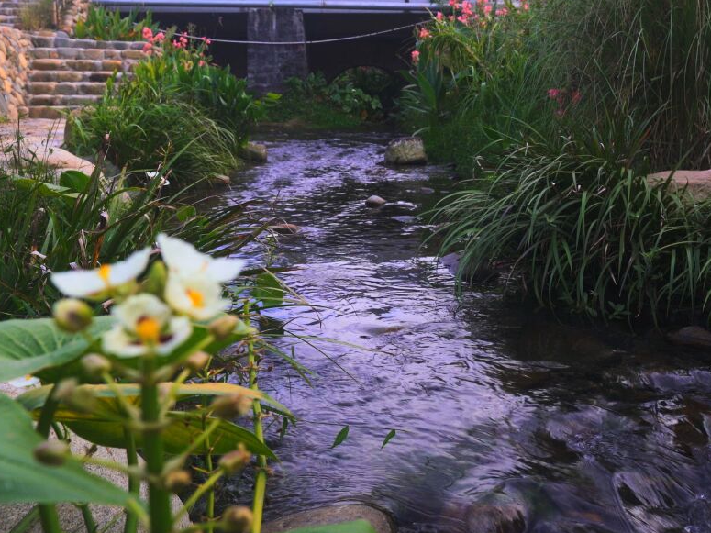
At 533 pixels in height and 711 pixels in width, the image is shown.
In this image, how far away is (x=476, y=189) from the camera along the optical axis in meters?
4.81

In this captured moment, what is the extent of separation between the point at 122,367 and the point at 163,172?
2952mm

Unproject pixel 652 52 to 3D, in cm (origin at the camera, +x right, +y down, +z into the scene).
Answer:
(170, -123, 439)

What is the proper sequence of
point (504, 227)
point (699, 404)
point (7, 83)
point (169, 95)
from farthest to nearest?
point (7, 83), point (169, 95), point (504, 227), point (699, 404)

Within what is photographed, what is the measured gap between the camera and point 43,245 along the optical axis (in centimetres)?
298

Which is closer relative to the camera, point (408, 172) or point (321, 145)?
point (408, 172)

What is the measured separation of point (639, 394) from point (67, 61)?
12.1m

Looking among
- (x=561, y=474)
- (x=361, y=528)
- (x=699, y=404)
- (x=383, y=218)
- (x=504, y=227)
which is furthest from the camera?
(x=383, y=218)

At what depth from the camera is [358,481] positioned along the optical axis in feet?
7.68

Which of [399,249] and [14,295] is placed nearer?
[14,295]

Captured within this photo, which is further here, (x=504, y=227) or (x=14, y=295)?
(x=504, y=227)

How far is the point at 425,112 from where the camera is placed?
394 inches

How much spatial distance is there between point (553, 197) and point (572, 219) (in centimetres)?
15

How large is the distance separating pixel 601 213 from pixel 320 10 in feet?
54.8

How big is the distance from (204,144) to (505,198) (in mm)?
4526

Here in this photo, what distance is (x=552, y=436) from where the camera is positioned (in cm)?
261

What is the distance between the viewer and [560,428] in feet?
8.70

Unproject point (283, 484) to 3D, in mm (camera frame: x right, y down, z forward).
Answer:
(-199, 620, 2318)

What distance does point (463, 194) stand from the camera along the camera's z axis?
4494mm

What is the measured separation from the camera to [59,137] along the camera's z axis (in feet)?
26.3

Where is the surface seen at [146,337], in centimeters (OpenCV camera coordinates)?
(-15, 5, 62)

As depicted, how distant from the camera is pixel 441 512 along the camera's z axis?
2.15 m

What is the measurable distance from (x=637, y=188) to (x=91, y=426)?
10.3ft
